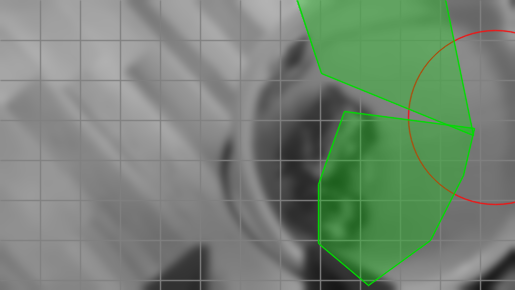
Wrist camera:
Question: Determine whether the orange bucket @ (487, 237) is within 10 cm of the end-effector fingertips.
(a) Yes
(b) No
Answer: b

